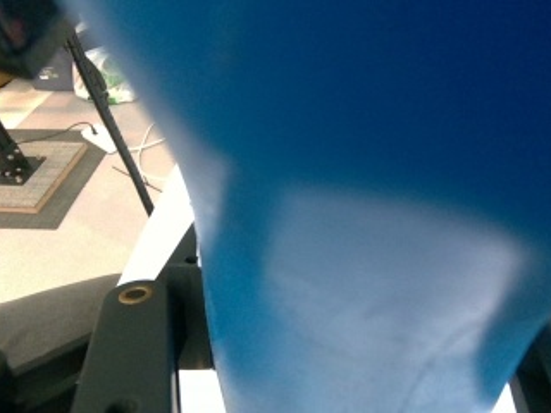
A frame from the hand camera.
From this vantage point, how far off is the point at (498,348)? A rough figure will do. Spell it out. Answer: fifty-nine millimetres
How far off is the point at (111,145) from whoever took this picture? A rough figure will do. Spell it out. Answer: one thousand six hundred sixty-three millimetres
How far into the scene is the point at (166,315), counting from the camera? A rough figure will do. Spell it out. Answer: seventy-one millimetres
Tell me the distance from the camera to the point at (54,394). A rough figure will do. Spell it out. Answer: sixty-seven millimetres
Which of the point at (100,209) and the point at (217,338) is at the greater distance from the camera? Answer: the point at (100,209)
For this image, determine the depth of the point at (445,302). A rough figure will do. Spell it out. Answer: fifty-two millimetres
